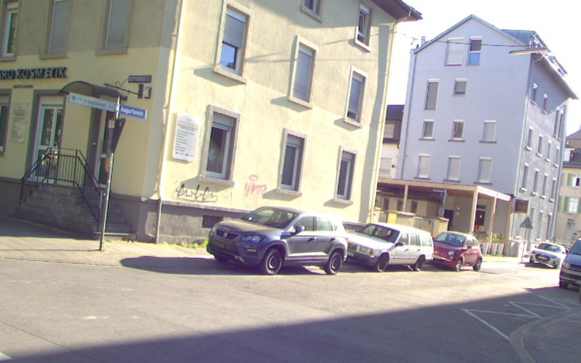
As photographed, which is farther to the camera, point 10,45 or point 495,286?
point 10,45

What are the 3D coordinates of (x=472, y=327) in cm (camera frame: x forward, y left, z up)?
(910, -318, -245)

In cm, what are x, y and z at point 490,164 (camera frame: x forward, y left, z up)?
(3824, -1451, 118)

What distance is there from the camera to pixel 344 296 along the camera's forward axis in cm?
1056

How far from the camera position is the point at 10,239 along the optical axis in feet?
38.6

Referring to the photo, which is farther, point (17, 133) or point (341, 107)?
point (341, 107)

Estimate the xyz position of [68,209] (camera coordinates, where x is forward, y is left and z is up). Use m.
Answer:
(13.67, 5.50, -0.69)

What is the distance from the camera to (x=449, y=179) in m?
39.8

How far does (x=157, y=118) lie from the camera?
14.2m

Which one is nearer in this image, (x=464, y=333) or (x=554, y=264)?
(x=464, y=333)

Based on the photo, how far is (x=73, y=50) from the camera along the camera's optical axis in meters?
16.2

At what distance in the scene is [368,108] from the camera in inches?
858

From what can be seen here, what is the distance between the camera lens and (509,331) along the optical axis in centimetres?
935

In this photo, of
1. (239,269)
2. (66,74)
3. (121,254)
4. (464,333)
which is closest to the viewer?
(464,333)

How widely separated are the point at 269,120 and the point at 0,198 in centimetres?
891

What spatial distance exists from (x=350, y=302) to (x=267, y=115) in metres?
8.63

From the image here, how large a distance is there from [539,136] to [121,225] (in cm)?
3567

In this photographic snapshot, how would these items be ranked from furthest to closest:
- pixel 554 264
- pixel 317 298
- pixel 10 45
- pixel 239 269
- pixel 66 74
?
pixel 554 264
pixel 10 45
pixel 66 74
pixel 239 269
pixel 317 298

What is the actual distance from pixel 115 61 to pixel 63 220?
4.41 metres

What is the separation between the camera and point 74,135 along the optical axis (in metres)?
15.8

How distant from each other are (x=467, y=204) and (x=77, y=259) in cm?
3269

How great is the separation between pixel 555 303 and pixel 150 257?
36.1ft

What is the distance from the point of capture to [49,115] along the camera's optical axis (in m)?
17.4
